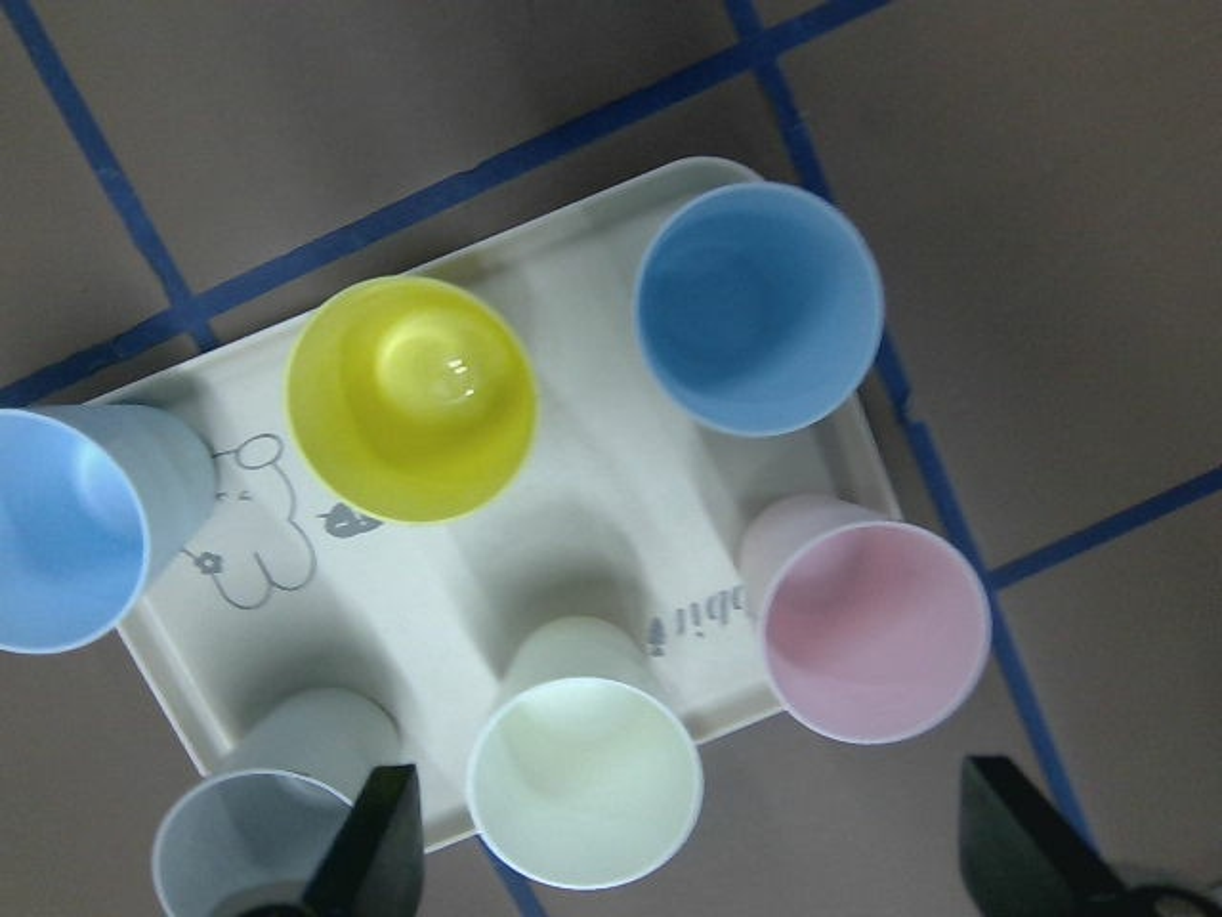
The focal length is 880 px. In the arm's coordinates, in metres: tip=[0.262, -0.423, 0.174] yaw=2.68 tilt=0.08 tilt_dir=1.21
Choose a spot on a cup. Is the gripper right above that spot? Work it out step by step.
Cup: pixel (65, 543)
Spot straight below the gripper: (645, 529)
Error right in the image ≈ -0.195 m
Error up in the image ≈ 0.007 m
Image right, in the arm's axes = (cos(yaw), sin(yaw)) = (cos(2.68), sin(2.68)) = (-0.895, 0.445)
Image up, in the arm's axes = (-sin(yaw), cos(yaw)) = (-0.445, -0.895)
Move = error right × image right + error up × image up = -0.195 × (-0.895, 0.445) + 0.007 × (-0.445, -0.895) = (0.171, -0.093) m
Goal = tip + move = (0.262, -0.423) + (0.171, -0.093) = (0.433, -0.516) m
Distance to move = √(0.171² + (-0.093)²) = 0.195 m
Lined up (within 0.02 m)? 0.195 ≥ 0.02, so no
